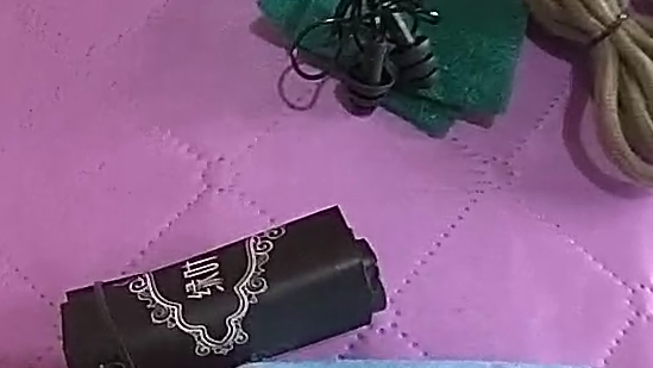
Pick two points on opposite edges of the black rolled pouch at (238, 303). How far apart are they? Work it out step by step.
Real size: about 7.9 cm
Opposite edges: (65, 359), (376, 259)
Size in pixels = sqrt((376 - 65)^2 + (359 - 259)^2) = 327 px
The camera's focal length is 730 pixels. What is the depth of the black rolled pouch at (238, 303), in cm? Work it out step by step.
Distance from the camera = focal length * real size / size in pixels = 730 * 7.9 / 327 = 17.6 cm
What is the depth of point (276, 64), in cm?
22.5
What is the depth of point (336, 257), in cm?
17.5
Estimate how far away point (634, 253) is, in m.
0.207
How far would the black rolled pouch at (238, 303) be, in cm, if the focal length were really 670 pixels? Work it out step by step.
Distance from the camera = focal length * real size / size in pixels = 670 * 7.9 / 327 = 16.2 cm
